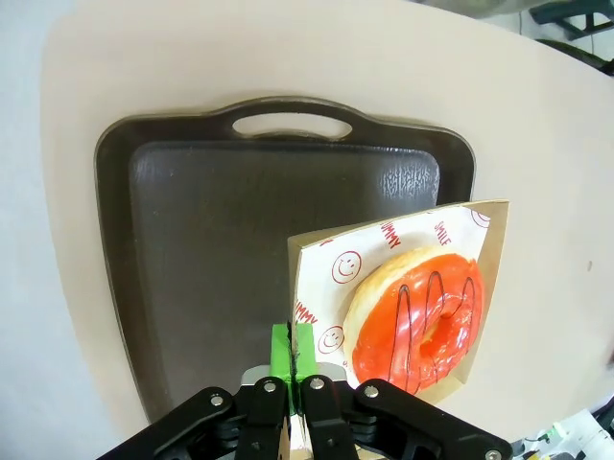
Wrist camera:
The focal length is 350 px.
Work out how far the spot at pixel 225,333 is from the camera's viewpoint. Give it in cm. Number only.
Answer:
30.3
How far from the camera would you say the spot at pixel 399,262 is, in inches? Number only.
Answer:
6.0
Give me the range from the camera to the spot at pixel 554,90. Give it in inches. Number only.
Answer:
10.7
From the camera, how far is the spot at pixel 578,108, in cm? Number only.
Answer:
28.2
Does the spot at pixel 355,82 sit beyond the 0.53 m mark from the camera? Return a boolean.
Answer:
False
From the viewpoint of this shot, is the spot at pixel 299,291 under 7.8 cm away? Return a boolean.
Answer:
False
